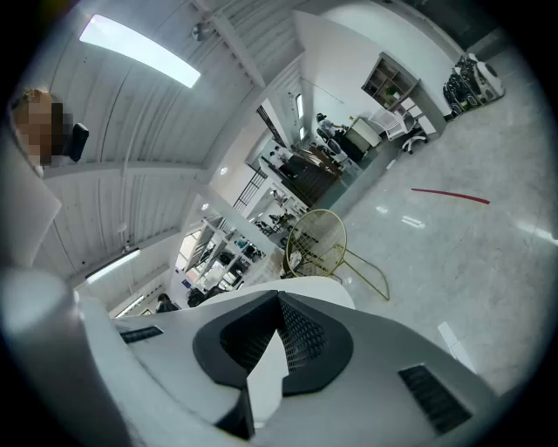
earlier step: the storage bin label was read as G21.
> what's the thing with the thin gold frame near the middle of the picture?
a round-backed wire chair
> How far away does pixel (194, 162) sit from the point where this was shot? Use meters.
2.14 metres.
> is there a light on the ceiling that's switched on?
yes, there's a bright rectangular light glowing up there.
> From the camera, how far is the chair at (319, 241)? Use meters.
2.40 metres.
> What's the z-distance of pixel (310, 106) from the camera? Use meters.
3.23 metres.
> Q: distance between pixel (194, 162) and pixel (310, 106)? Use meters.
3.69 metres.
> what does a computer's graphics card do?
it handles the work of drawing images and video for the screen.
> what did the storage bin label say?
G21
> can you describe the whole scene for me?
it's a wide fisheye view of a big, bright indoor workspace, tilted to one side. there's a smooth grey floor, white walls and a high ceiling, with desks, shelves and chairs further back. a pale grey and black piece of equipment fills the bottom of the view.
